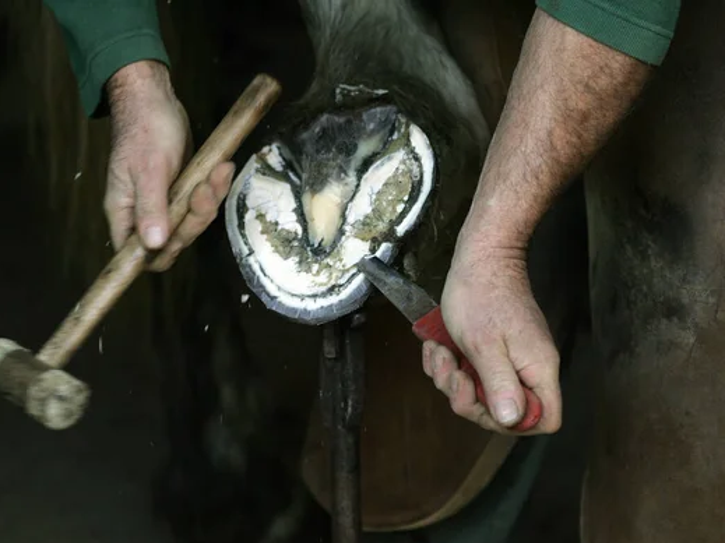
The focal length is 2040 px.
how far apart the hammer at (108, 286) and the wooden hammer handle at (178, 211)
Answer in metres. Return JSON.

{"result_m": 0.09}

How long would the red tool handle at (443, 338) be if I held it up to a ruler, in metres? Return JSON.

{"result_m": 0.11}

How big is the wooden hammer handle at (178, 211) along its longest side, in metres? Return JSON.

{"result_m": 0.28}

